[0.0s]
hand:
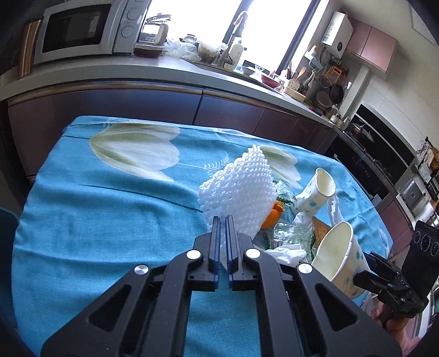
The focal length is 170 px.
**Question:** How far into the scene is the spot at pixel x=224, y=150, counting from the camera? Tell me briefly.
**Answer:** Approximately 30.5 cm.

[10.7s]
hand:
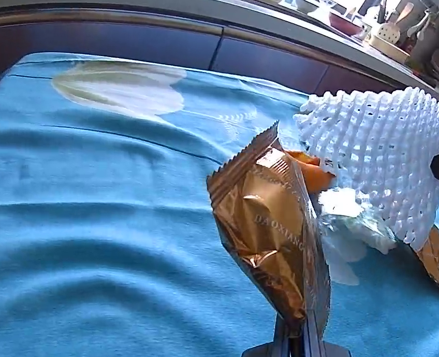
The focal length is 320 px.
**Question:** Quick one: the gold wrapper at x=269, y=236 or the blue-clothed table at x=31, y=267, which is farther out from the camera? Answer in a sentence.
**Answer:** The blue-clothed table is the farther one.

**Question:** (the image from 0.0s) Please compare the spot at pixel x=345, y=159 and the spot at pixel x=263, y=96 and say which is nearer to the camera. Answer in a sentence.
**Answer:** That's the spot at pixel x=263, y=96.

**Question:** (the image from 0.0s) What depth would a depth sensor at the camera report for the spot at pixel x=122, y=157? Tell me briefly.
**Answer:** Around 20.4 cm.

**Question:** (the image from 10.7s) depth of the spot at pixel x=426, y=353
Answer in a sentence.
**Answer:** It's roughly 17.3 cm from the lens.

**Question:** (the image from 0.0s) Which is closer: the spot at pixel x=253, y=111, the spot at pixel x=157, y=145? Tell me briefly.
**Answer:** Going with the spot at pixel x=157, y=145.

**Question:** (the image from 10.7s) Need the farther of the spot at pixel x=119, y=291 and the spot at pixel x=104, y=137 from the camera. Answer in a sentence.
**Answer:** The spot at pixel x=104, y=137 is the farther one.

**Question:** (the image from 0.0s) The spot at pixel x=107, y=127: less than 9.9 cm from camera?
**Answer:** No.

